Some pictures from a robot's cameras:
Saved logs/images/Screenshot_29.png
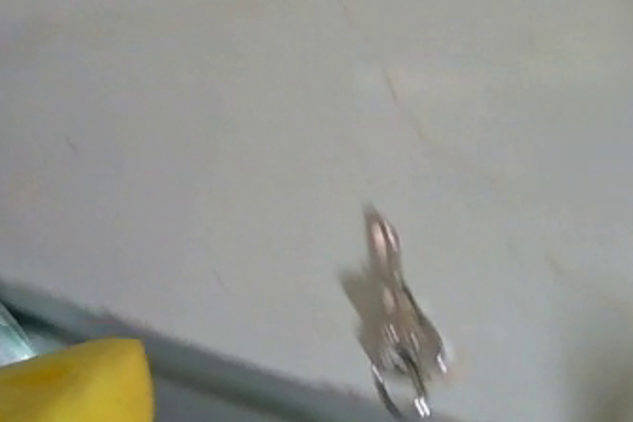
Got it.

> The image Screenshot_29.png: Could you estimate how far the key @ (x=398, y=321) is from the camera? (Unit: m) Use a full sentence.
Seen from the camera, the key @ (x=398, y=321) lies at a depth of 0.153 m.
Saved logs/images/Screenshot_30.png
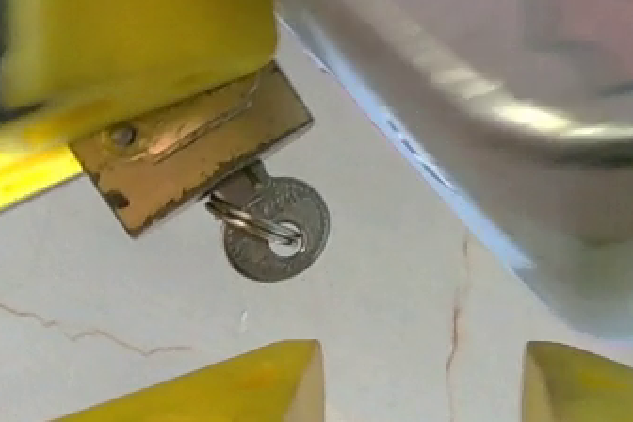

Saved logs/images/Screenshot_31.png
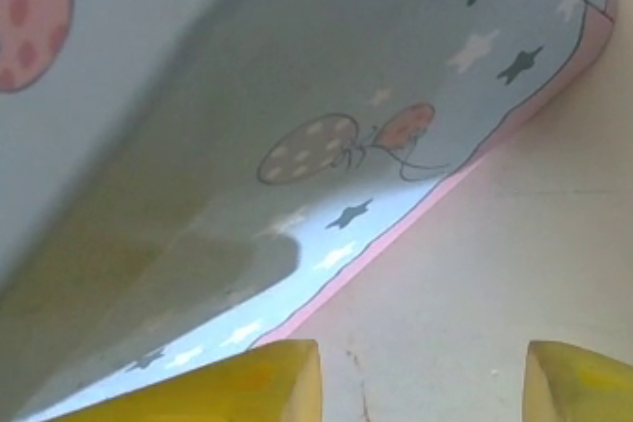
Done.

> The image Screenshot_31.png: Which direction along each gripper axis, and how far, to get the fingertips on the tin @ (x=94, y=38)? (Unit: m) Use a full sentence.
Using the gripper's own axes, the move from the fingertips to the tin @ (x=94, y=38) is 0.024 m left, 0.053 m up and 0.019 m back.
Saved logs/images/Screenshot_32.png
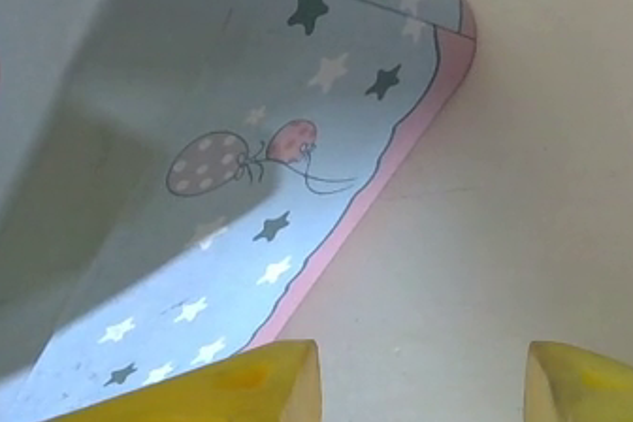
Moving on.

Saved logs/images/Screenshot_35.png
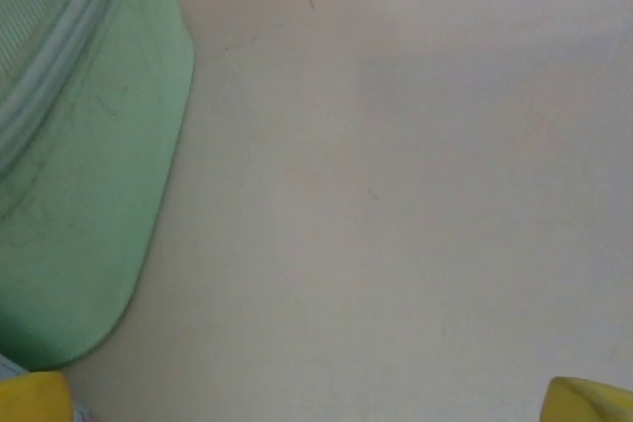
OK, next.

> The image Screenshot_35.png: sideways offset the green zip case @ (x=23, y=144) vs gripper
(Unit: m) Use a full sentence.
The side offset from the fingertips to the green zip case @ (x=23, y=144) works out to 0.080 m left.
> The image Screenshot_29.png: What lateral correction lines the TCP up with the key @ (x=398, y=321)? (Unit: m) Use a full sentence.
The left/right displacement of the key @ (x=398, y=321) relative to the tool tip is 0.005 m left.
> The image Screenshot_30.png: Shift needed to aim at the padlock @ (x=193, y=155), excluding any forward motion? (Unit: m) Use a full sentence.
Pointing the fingers straight at the padlock @ (x=193, y=155) calls for a shift of 0.031 m left and 0.023 m up.
